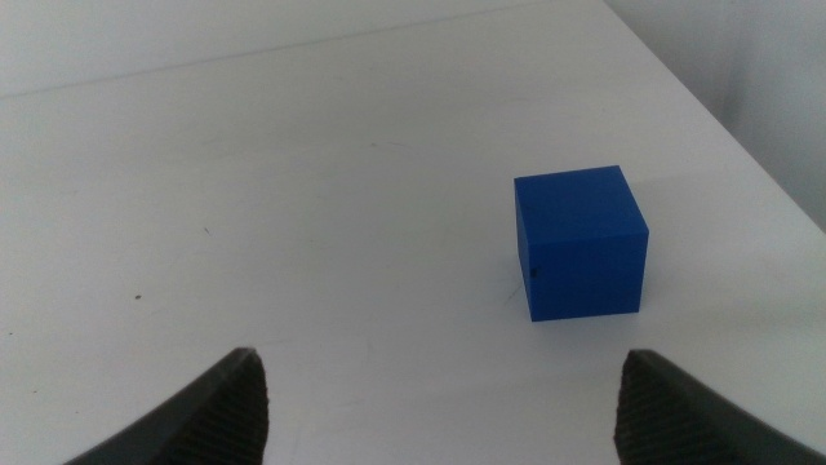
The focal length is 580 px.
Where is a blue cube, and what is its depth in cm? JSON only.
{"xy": [580, 242], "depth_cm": 24.6}
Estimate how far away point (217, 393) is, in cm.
9.4
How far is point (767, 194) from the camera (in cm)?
32.2
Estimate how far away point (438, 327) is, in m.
0.289
